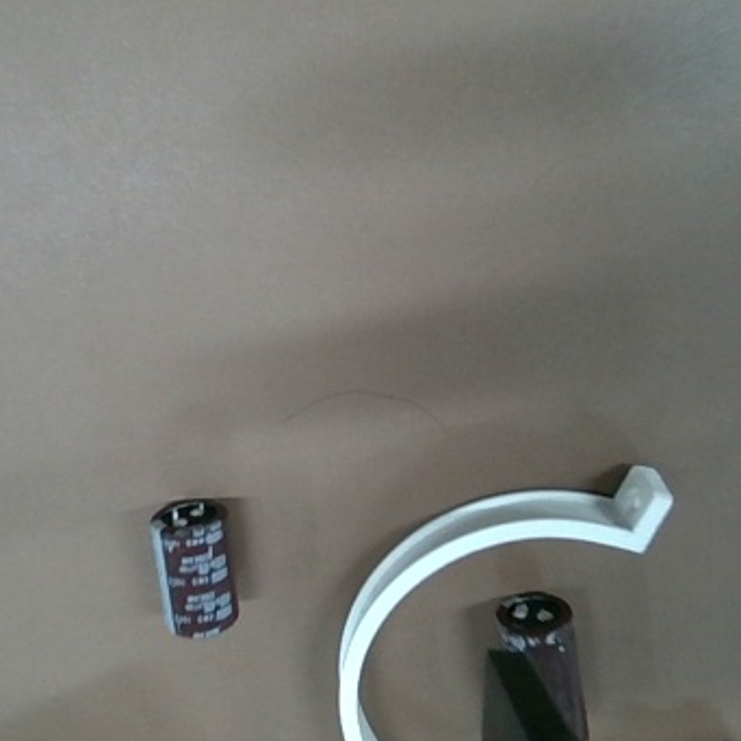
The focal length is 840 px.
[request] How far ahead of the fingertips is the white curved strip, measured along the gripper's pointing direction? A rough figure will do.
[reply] 151 millimeters
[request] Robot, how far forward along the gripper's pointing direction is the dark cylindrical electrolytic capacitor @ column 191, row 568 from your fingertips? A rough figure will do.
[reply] 150 millimeters
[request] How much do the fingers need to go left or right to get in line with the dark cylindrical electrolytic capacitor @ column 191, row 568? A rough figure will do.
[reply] left 26 millimeters
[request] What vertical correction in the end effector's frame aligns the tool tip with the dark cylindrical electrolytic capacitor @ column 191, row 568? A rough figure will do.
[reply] down 23 millimeters
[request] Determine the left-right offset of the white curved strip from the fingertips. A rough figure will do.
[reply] right 135 millimeters
